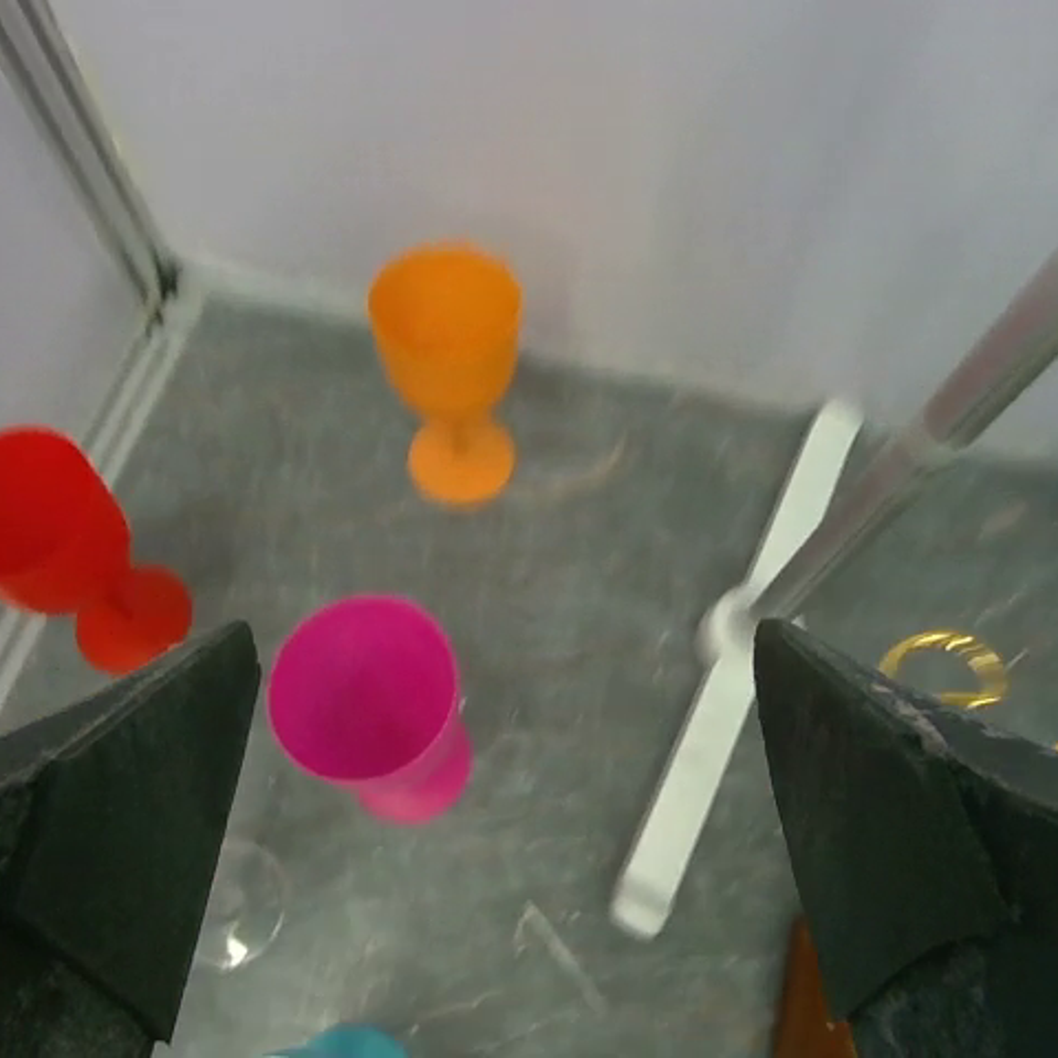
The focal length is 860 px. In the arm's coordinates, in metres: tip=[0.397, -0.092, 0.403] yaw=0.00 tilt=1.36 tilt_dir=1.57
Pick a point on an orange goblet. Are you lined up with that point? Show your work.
Orange goblet: pixel (444, 303)
Spot straight below the gripper: (489, 874)
Error right in the picture ≈ -0.028 m
Error up in the picture ≈ 0.281 m
Picture right, in the arm's axes = (cos(yaw), sin(yaw)) = (cos(0.00), sin(0.00)) = (1.000, 0.000)
Picture up, in the arm's axes = (-sin(yaw), cos(yaw)) = (0.000, 1.000)
Move = error right × picture right + error up × picture up = -0.028 × (1.000, 0.000) + 0.281 × (0.000, 1.000) = (-0.028, 0.281) m
Goal = tip + move = (0.397, -0.092) + (-0.028, 0.281) = (0.369, 0.189) m
Length of the move = √((-0.028)² + 0.281²) = 0.282 m
Lined up (within 0.02 m)? 0.282 ≥ 0.02, so no
